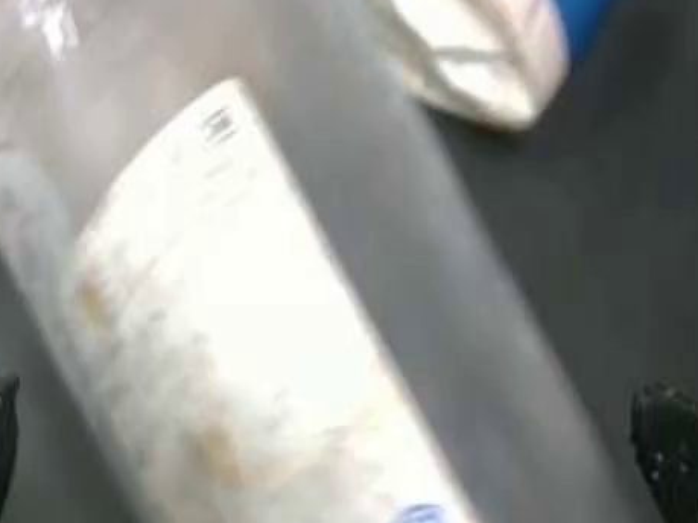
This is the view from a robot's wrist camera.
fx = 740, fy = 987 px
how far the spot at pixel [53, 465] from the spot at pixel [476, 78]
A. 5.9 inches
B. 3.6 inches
A
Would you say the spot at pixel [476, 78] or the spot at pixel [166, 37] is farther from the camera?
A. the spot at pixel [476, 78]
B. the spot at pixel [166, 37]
A
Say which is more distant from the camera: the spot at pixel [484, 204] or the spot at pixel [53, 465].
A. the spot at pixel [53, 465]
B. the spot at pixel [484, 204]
B
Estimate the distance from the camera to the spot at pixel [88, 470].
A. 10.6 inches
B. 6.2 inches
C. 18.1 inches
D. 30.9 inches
B
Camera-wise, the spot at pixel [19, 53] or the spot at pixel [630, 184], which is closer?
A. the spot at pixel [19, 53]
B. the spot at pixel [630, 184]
A
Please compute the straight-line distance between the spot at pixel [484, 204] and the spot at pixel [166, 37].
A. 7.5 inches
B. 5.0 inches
B
